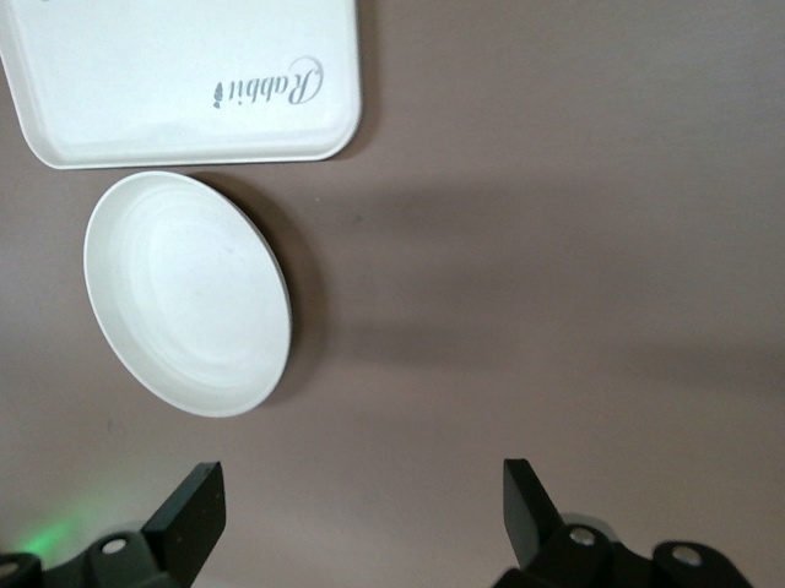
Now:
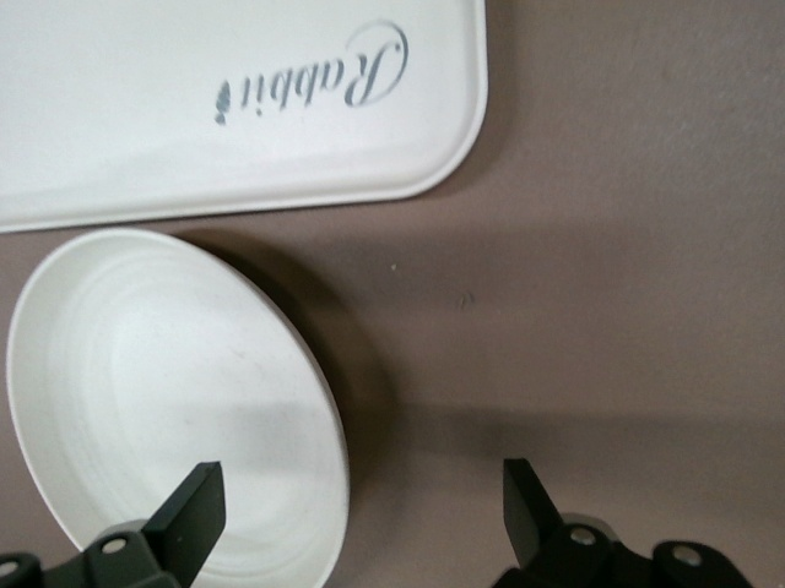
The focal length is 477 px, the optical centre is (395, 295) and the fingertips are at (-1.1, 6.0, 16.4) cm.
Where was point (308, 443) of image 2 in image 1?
[270, 305]
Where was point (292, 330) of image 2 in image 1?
[260, 236]
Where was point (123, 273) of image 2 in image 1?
[157, 198]
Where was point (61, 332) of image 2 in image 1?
[117, 235]
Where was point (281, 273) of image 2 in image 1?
[255, 202]
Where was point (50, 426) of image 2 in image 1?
[110, 297]
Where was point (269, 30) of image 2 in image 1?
[245, 54]
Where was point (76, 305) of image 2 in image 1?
[127, 218]
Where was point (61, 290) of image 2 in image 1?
[119, 208]
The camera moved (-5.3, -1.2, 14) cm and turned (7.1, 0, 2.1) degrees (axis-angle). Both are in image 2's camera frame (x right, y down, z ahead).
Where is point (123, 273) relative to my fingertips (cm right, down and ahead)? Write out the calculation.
In image 1: (157, 198)
Lens distortion: small
With the camera's turn undone = (157, 198) rotated by (-7.1, 0, -2.1) degrees = (159, 267)
Parallax in x = 159 − 123 = 36 px
Pixels from centre = 159 − 395 = -236 px
Depth = (focal length × move right − pixels from centre × move ahead) ÷ parallax = (477 × (-5.3) − (-236) × 14) ÷ 36 = (-2528.1 − (-3304)) ÷ 36 = 775.9 ÷ 36 = 21.6 cm
Right of the camera ≈ -12.5 cm
Down from the camera ≈ -1.0 cm
Offset = (right, down, depth) − fingertips = (-12.5, -1.0, 21.6) − (-1.1, 6.0, 16.4) = (-11.4, -7.0, 5.2) cm
If I closed now, would that point be between the fingertips? no
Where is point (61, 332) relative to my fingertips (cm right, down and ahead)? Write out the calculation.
In image 1: (117, 235)
Lens distortion: small
With the camera's turn undone = (117, 235) rotated by (-7.1, 0, -2.1) degrees = (118, 305)
Parallax in x = 118 − 61 = 57 px
Pixels from centre = 118 − 395 = -277 px
Depth = (focal length × move right − pixels from centre × move ahead) ÷ parallax = (477 × (-5.3) − (-277) × 14) ÷ 57 = (-2528.1 − (-3878)) ÷ 57 = 1349.9 ÷ 57 = 23.7 cm
Right of the camera ≈ -16.8 cm
Down from the camera ≈ 1.8 cm
Offset = (right, down, depth) − fingertips = (-16.8, 1.8, 23.7) − (-1.1, 6.0, 16.4) = (-15.7, -4.2, 7.3) cm
If I closed now, would that point be between the fingertips? no
